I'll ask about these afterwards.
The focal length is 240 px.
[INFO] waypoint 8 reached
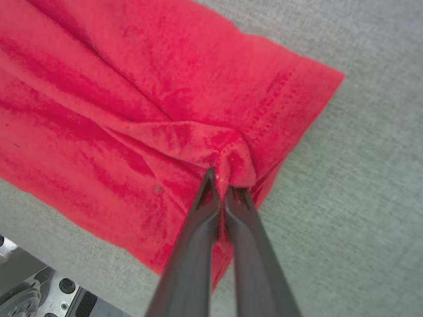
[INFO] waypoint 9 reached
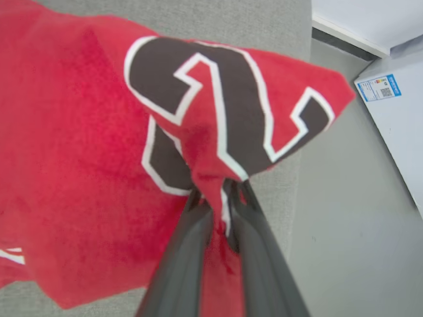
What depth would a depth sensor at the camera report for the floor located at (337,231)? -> About 79.1 cm
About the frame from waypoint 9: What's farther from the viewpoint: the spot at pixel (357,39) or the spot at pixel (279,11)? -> The spot at pixel (357,39)
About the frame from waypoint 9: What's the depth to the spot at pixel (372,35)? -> About 65.1 cm
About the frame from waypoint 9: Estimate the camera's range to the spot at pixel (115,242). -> About 12.4 cm
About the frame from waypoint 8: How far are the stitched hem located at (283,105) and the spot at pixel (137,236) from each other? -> About 9.4 cm
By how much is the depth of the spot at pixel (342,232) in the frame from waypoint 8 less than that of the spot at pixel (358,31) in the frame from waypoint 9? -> 53.6 cm
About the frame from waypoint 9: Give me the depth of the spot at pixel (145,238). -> About 12.4 cm
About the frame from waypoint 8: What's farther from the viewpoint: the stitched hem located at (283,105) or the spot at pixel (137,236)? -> The spot at pixel (137,236)
